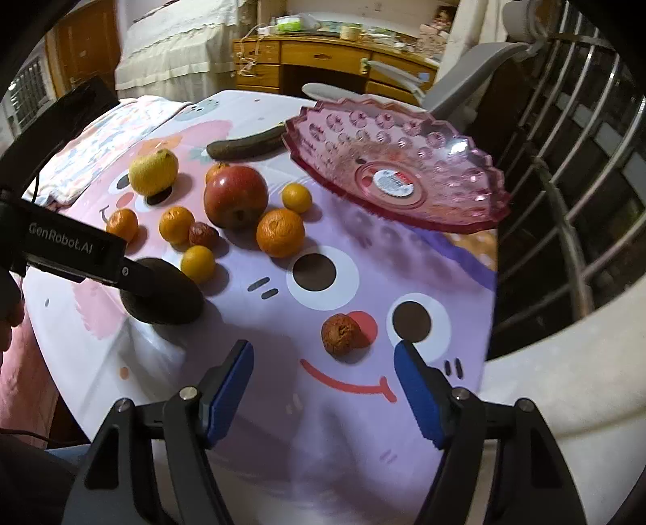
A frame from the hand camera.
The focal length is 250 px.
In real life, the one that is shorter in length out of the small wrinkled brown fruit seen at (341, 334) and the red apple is the small wrinkled brown fruit.
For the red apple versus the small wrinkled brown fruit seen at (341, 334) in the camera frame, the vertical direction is up.
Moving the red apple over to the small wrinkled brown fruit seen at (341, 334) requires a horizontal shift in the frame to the right.
